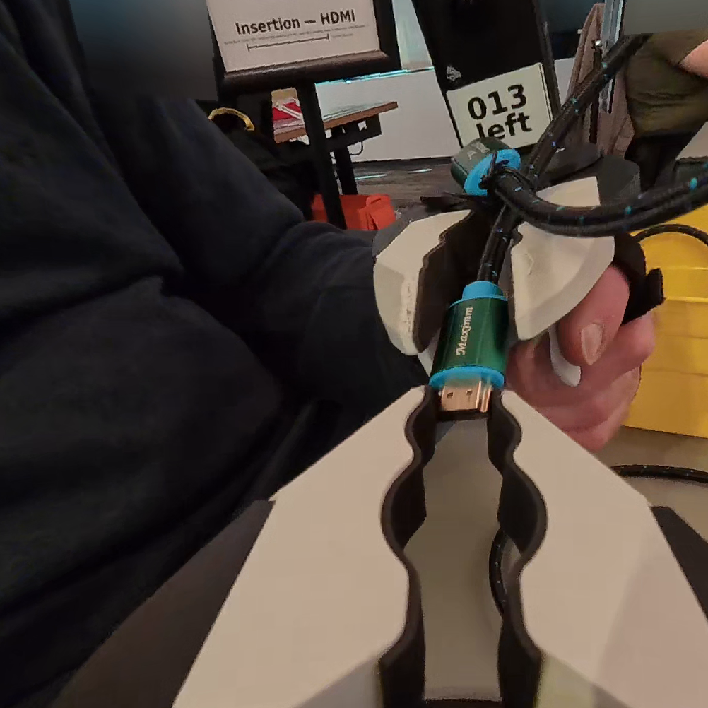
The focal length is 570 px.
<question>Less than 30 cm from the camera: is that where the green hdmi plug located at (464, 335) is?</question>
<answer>Yes</answer>
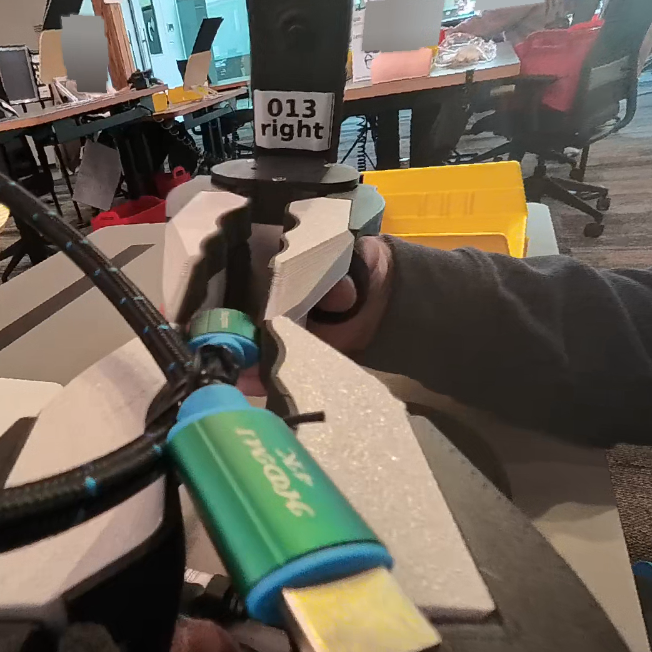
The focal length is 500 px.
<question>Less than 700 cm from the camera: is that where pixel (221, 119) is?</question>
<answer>Yes</answer>
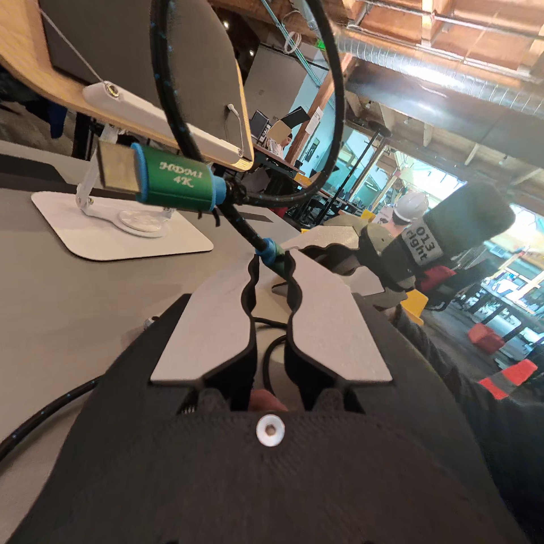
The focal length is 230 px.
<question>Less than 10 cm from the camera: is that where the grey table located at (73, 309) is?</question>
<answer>No</answer>
